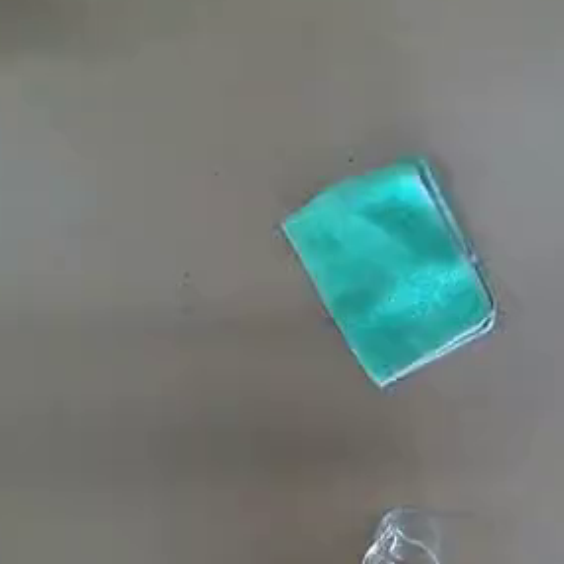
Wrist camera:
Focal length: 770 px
1. Can I get the width of the green cloth? (in centimetres) Roughly is fine.
12 cm
